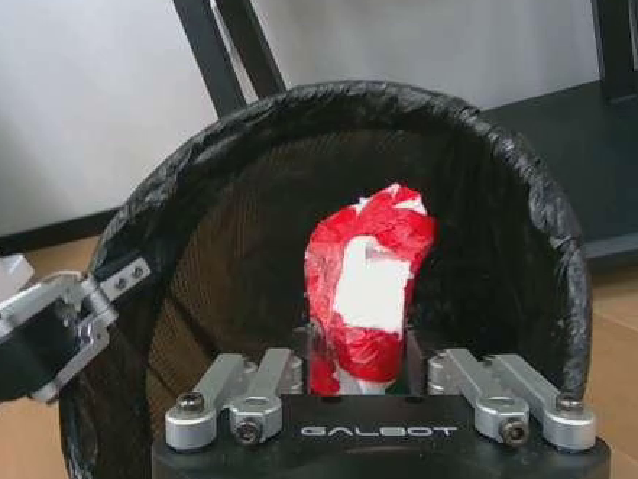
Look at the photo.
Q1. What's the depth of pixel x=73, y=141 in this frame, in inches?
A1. Roughly 47.5in.

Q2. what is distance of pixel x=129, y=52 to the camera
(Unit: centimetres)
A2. 105.6cm from the camera.

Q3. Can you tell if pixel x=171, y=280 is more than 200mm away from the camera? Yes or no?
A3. yes

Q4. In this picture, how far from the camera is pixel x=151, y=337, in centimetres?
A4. Maybe 33.2cm.

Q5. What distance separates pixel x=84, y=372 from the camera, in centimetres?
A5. 28.3cm from the camera.

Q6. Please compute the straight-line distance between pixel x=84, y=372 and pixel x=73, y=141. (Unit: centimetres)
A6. They're about 104.7cm apart.

